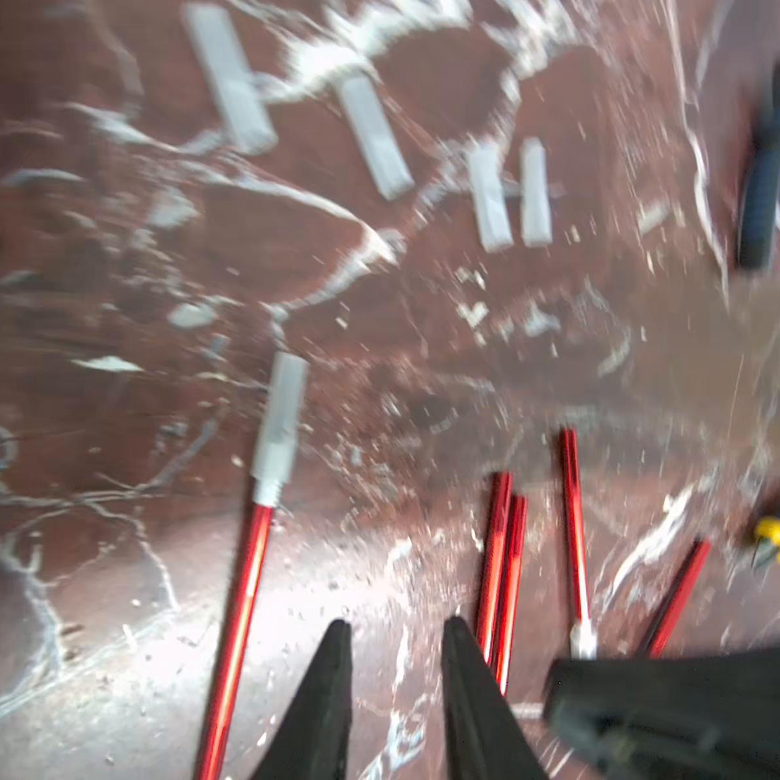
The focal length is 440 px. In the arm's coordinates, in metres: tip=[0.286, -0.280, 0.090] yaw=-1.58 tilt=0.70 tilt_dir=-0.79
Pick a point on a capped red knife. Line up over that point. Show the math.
Capped red knife: at (246, 593)
Going straight down, the gripper lands at: (291, 538)
Gap right in the picture ≈ -0.016 m
Gap up in the picture ≈ -0.014 m
Picture right, in the arm's axes = (cos(yaw), sin(yaw)) = (cos(-1.58), sin(-1.58)) = (-0.009, -1.000)
Picture up, in the arm's axes = (-sin(yaw), cos(yaw)) = (1.000, -0.009)
Move = gap right * picture right + gap up * picture up = -0.016 * (-0.009, -1.000) + (-0.014) * (1.000, -0.009) = (-0.014, 0.016) m
Target = tip + move = (0.286, -0.280) + (-0.014, 0.016) = (0.272, -0.264) m
Length of the move = sqrt((-0.014)^2 + 0.016^2) = 0.021 m
Lined up to begin with (within 0.02 m)? 0.021 >= 0.02, so no
